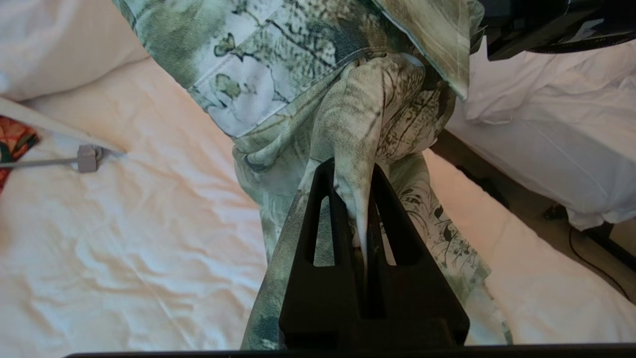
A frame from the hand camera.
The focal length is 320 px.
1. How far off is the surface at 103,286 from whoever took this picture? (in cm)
44.6 centimeters
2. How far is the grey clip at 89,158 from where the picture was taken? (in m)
0.564 meters
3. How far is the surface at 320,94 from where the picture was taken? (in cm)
12.6 centimeters
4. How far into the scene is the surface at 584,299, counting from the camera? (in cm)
50.8 centimeters
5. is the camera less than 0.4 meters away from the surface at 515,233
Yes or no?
no
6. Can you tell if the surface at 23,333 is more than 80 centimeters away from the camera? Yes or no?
no
